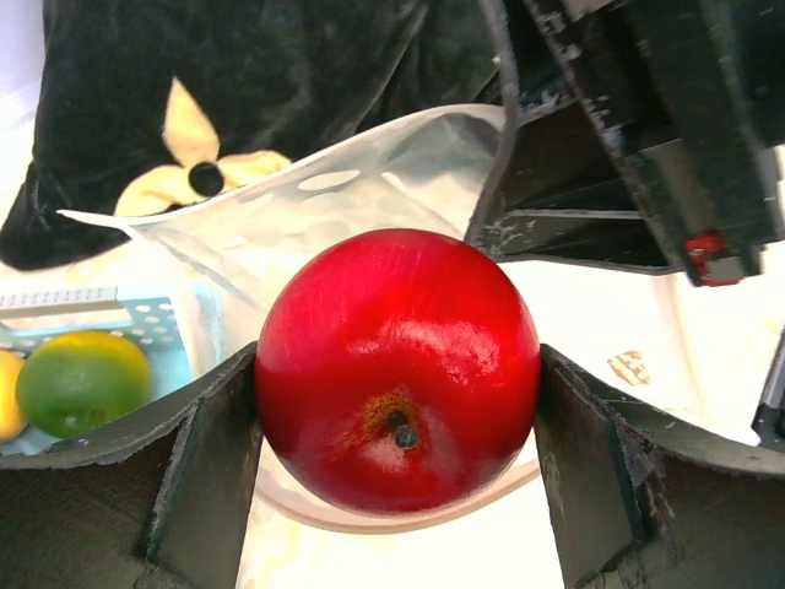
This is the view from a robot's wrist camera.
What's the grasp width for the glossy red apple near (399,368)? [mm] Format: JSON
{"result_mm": 71}
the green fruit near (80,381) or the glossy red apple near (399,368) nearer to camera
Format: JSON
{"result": "glossy red apple"}
